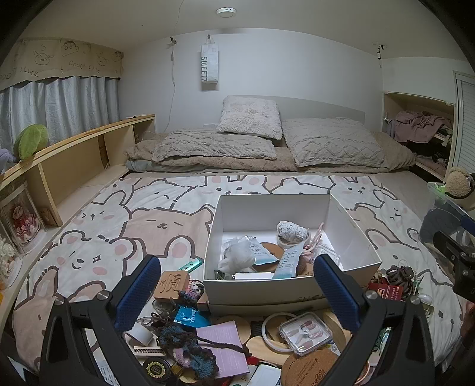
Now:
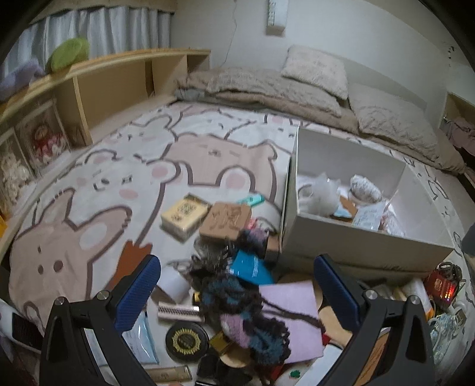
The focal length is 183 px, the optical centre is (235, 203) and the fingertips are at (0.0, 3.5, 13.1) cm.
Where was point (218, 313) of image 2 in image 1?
[171, 349]
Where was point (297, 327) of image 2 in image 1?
[225, 353]
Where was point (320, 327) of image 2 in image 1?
[243, 352]
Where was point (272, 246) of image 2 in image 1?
[202, 300]
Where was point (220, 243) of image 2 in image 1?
[168, 302]
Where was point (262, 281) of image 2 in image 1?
[198, 325]
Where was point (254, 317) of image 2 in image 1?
[189, 348]
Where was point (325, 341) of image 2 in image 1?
[254, 361]
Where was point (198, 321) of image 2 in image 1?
[161, 355]
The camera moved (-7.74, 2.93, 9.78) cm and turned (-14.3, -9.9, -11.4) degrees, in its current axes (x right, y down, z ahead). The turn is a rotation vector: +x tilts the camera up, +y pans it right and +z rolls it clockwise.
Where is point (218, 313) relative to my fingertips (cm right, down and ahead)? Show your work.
Same point in image 1: (171, 349)
Lens distortion: too large to triangulate
Depth ≈ 15.6 cm
Right of the camera ≈ -1.6 cm
Down from the camera ≈ 10.9 cm
Offset = (right, down, depth) − fingertips = (-1.6, 10.9, 15.6) − (0.0, 3.5, 13.1) = (-1.6, 7.4, 2.5) cm
Between the fingers? no
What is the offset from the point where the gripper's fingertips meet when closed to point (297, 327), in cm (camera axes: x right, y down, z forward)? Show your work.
Same point in image 1: (225, 353)
Lens distortion: too large to triangulate
Depth ≈ 15.0 cm
Right of the camera ≈ 6.4 cm
Down from the camera ≈ 12.8 cm
Offset = (right, down, depth) − fingertips = (6.4, 12.8, 15.0) − (0.0, 3.5, 13.1) = (6.4, 9.3, 1.9) cm
Between the fingers? no
